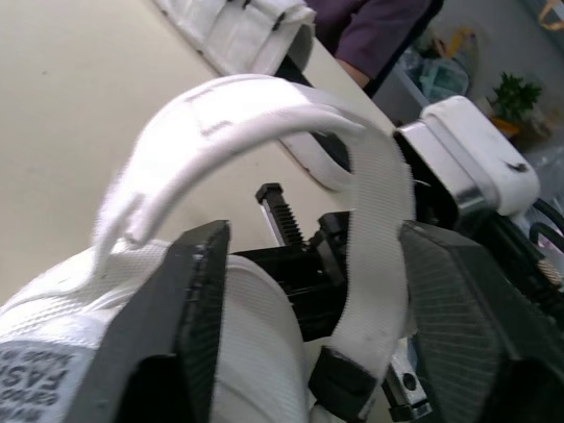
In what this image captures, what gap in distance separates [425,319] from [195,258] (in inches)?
2.11

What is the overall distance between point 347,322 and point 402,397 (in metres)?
0.034

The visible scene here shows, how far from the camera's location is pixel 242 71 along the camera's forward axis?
323 millimetres

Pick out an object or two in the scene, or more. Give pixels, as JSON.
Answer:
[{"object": "strap", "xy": [245, 109]}]

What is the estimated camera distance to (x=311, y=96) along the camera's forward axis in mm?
98

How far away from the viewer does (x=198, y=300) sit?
0.068 m

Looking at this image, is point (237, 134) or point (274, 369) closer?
point (237, 134)

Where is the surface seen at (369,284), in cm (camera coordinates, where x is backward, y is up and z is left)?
(-13.6, -2.4, -2.9)

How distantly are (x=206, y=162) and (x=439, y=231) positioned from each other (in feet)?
0.191

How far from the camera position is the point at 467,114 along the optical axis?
0.457 feet

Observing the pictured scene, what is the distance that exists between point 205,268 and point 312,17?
0.988 ft

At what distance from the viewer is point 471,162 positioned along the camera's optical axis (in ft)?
0.431

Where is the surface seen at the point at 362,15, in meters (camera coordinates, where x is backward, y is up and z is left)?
(-0.795, 0.387, -0.158)

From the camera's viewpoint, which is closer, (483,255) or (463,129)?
(483,255)

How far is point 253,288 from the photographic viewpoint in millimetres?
126

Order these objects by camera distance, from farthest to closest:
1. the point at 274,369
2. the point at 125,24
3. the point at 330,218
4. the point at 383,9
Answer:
1. the point at 383,9
2. the point at 125,24
3. the point at 330,218
4. the point at 274,369

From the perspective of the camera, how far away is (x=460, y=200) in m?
0.127

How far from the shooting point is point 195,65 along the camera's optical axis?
0.316 m
